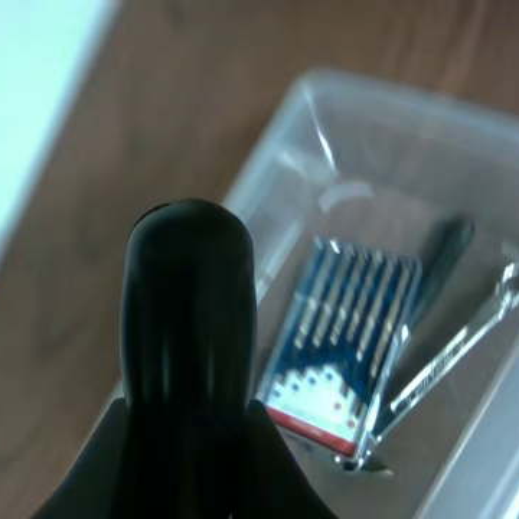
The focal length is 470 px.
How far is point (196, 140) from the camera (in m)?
0.408
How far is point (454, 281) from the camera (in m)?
0.305
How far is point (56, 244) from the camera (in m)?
0.439
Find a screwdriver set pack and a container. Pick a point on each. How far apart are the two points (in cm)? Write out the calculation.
Screwdriver set pack: at (343, 336), depth ≈ 30.8 cm
Container: at (382, 157), depth ≈ 29.6 cm
Offset across the image ≈ 11.7 cm
Depth offset = 30.8 - 29.6 = 1.2 cm
Distance = √(offset across the image² + depth offset²) = √(11.7² + 1.2²) = 11.8 cm
